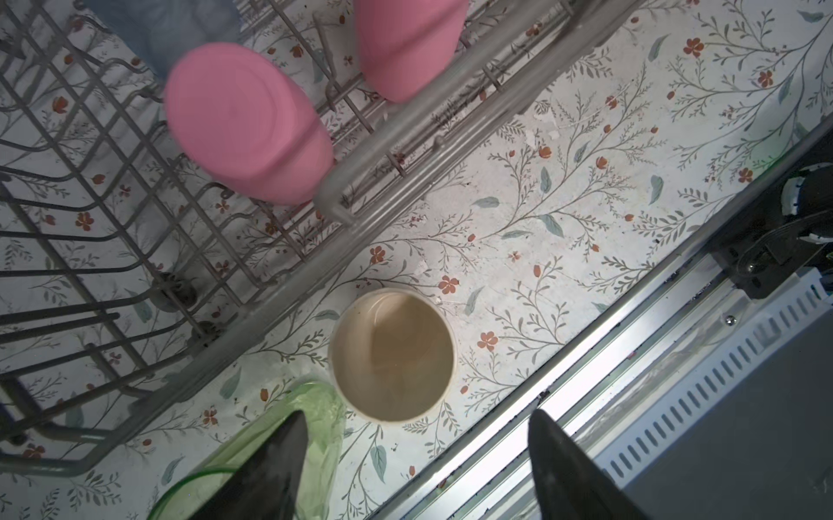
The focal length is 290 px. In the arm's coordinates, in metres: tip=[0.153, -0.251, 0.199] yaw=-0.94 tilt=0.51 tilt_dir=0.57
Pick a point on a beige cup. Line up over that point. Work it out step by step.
Beige cup: pixel (388, 340)
Spot straight below the gripper: (410, 325)
Offset right in the image ≈ -0.021 m
Offset up in the image ≈ -0.013 m
Image right, in the arm's axes = (cos(yaw), sin(yaw)) = (cos(-0.94), sin(-0.94)) = (0.590, -0.808)
Image up, in the arm's axes = (-sin(yaw), cos(yaw)) = (0.808, 0.590)
Move = offset right · image right + offset up · image up = -0.021 · (0.590, -0.808) + (-0.013) · (0.808, 0.590) = (-0.023, 0.009) m
Goal = tip + move = (0.153, -0.251) + (-0.023, 0.009) = (0.130, -0.242) m
Length of the move = √((-0.023)² + 0.009²) = 0.025 m
Lined up before moving (within 0.02 m)? 0.025 ≥ 0.02, so no
